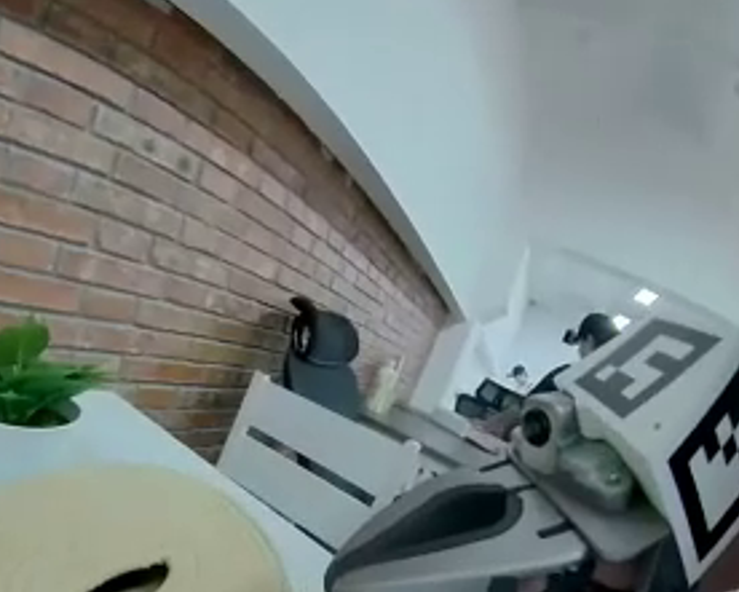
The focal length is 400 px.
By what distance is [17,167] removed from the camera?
452 mm

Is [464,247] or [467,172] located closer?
[467,172]

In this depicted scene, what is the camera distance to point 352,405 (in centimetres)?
124.2

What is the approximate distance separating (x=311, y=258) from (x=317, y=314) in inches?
10.57

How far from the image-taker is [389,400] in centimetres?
177.1

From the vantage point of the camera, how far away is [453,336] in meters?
3.045

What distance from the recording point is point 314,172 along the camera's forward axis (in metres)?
1.164

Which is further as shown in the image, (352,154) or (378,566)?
(352,154)

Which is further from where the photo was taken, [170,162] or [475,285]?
[475,285]

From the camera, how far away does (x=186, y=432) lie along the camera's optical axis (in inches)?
35.42

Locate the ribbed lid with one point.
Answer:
(1, 582)

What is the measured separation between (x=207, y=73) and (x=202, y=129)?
11.2 cm

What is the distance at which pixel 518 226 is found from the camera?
3204mm

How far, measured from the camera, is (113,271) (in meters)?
0.639

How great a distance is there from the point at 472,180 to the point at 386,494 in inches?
67.27

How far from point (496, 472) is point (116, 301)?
2.247 ft

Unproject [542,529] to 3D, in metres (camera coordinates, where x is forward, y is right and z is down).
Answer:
(0.165, 0.081, 0.091)

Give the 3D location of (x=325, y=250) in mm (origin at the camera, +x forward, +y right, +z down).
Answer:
(1312, -130, -140)
